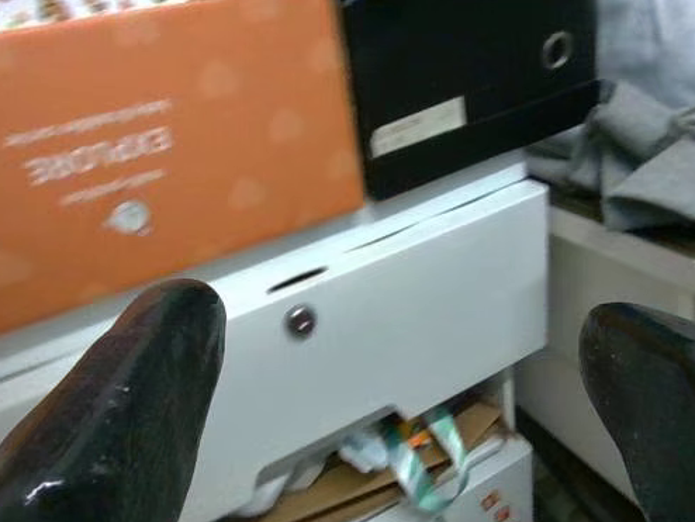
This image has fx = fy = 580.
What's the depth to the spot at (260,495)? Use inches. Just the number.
15.9
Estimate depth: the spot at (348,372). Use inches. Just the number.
15.5
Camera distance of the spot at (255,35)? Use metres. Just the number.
0.293
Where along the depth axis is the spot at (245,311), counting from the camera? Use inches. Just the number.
13.1
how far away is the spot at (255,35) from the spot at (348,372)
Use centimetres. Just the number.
22.1
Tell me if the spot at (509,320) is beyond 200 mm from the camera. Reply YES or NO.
YES.
